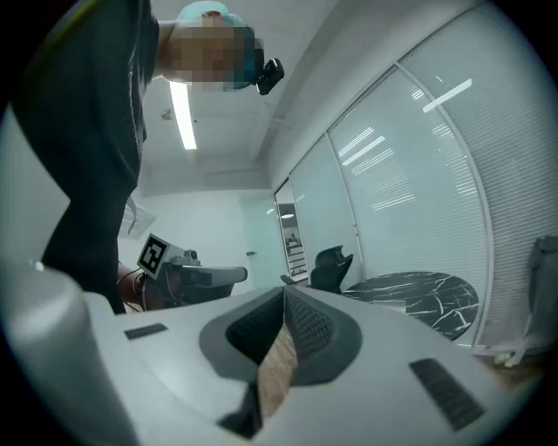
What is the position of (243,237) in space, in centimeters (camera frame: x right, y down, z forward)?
(-81.8, 34.9, 275.6)

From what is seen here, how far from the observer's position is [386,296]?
578 millimetres

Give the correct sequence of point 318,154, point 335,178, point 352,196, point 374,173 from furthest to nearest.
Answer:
1. point 318,154
2. point 335,178
3. point 352,196
4. point 374,173

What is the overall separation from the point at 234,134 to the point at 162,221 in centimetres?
238.7

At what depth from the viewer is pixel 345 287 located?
1380 millimetres

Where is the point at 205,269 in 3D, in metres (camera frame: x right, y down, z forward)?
(-0.117, 0.074, 0.178)

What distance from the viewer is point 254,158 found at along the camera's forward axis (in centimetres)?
313.7

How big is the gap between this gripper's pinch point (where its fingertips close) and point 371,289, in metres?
0.962

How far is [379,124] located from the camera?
0.781 meters

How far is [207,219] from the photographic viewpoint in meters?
2.572

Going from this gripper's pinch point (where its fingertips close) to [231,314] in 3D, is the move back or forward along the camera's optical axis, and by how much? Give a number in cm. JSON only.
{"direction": "back", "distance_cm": 4.2}

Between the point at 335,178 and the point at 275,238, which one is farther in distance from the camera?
the point at 275,238

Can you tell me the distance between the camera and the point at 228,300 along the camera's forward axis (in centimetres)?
8.1

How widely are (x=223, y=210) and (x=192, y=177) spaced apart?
1164mm

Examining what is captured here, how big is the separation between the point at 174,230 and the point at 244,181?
193.9cm

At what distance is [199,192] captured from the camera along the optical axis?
2.648m

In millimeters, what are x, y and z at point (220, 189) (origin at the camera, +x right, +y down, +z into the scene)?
(-1431, -742, 2850)

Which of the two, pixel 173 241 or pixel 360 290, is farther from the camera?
pixel 173 241

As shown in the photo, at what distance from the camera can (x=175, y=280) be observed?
0.161 metres

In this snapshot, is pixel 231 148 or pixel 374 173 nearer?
pixel 374 173

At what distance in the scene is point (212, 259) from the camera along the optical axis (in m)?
2.394

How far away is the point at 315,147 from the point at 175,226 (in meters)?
2.949

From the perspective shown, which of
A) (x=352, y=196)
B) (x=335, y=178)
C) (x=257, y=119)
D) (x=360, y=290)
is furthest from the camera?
(x=257, y=119)

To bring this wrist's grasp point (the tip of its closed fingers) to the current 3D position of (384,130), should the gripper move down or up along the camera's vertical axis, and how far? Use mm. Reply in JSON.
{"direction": "up", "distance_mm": 785}

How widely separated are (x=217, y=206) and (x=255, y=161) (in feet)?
5.458

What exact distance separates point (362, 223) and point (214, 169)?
3296 mm

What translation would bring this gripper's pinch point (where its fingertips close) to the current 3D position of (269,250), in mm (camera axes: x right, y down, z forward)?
(-256, 602, 2779)
